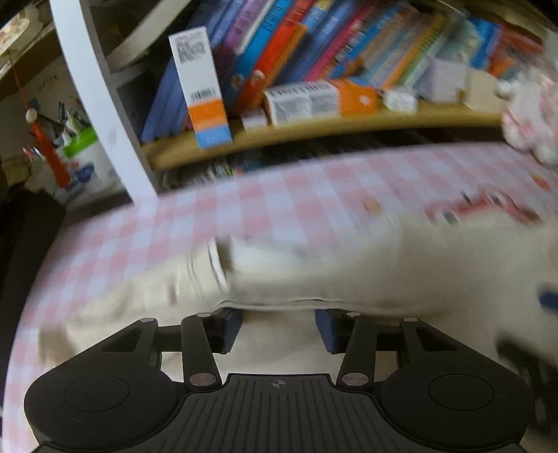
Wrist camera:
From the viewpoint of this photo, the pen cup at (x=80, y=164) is 30 cm away.
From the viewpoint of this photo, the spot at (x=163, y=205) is 29 cm away.
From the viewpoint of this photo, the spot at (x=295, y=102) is 28 cm away.
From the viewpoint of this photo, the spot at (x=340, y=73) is 31 cm away.
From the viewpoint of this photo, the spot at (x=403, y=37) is 27 cm away.
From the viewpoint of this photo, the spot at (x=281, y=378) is 6 cm away.
